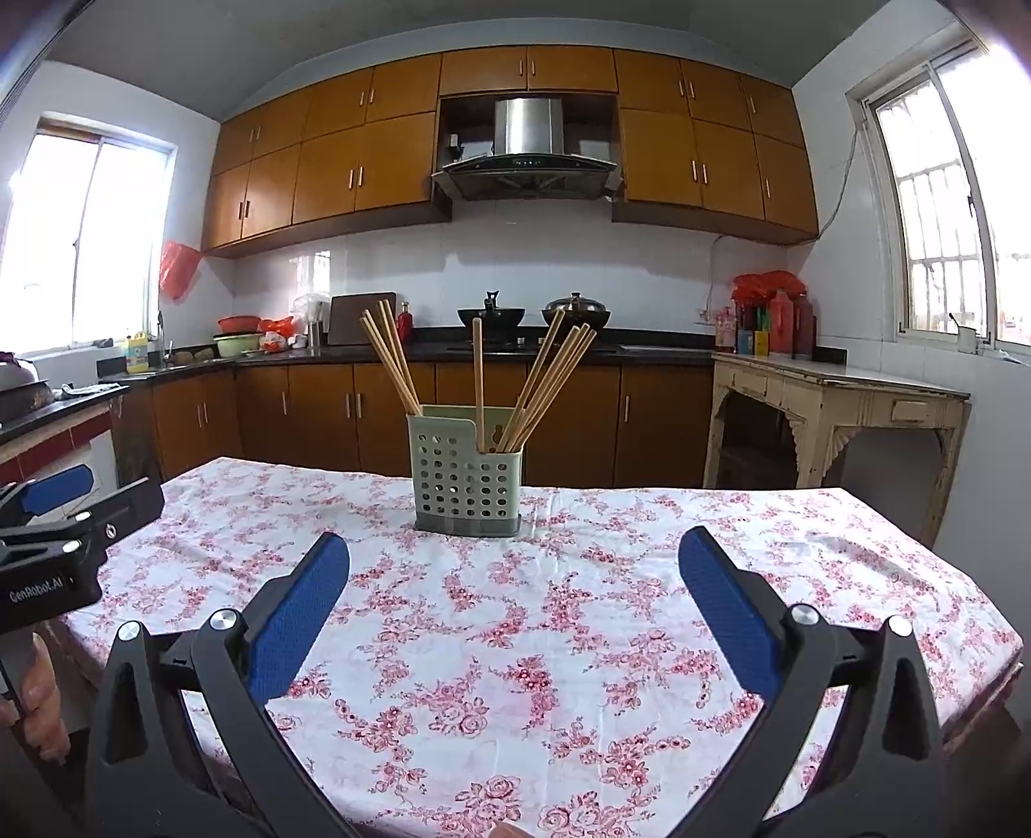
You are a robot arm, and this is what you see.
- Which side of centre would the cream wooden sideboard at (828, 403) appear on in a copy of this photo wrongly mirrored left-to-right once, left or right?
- Left
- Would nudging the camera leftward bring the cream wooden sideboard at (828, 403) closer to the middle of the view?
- No
